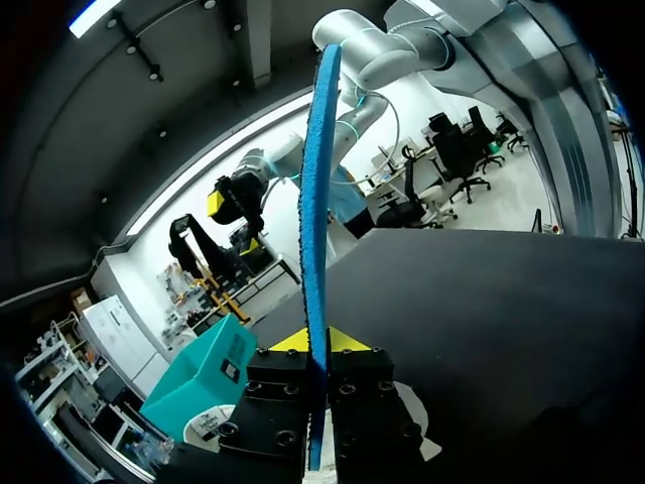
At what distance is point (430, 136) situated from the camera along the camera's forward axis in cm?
327.8

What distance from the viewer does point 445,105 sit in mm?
3399

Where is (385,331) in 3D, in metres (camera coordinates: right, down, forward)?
(0.117, 0.151, 0.351)

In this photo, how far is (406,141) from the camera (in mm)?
3326

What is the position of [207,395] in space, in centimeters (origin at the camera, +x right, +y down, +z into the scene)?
(-22.1, 29.0, 29.6)

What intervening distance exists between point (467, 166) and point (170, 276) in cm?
461.8

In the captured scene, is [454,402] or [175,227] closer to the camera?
[454,402]

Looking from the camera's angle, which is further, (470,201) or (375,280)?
(470,201)

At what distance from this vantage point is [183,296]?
2.860 m

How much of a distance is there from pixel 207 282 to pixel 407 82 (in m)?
5.213

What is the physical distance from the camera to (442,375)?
0.197 meters

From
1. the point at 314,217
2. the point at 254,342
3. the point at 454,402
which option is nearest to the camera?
the point at 314,217

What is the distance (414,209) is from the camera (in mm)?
2195

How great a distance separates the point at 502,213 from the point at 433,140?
1.212m

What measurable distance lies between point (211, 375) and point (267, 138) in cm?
333.9

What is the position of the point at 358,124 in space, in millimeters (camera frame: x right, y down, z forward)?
(126, -409, 619)

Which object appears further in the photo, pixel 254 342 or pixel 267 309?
pixel 267 309

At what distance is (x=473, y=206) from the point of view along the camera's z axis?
2.028 metres

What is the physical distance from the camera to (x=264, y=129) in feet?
9.635

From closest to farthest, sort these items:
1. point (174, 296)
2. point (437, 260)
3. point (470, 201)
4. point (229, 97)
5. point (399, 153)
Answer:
point (437, 260)
point (470, 201)
point (229, 97)
point (174, 296)
point (399, 153)

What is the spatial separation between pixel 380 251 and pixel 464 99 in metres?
5.586

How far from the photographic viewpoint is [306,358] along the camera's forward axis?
0.080 meters

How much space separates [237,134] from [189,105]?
35.77 inches
